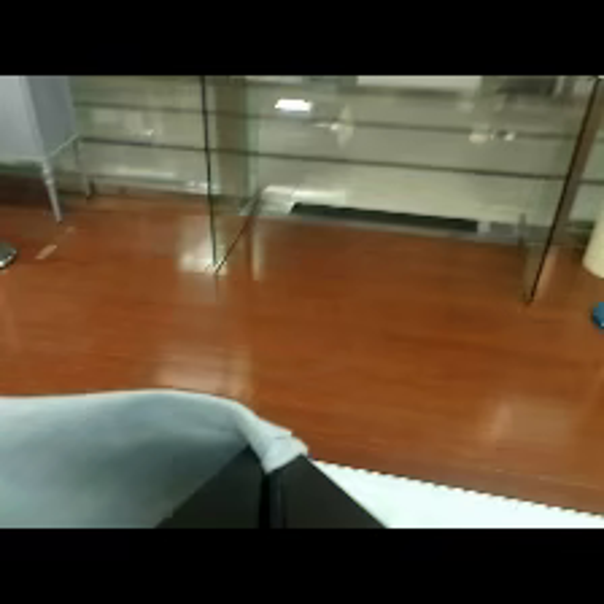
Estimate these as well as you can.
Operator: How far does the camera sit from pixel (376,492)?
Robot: Around 86.7 cm
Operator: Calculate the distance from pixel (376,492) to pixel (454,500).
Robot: Around 10.6 cm
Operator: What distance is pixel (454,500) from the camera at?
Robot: Around 85.4 cm
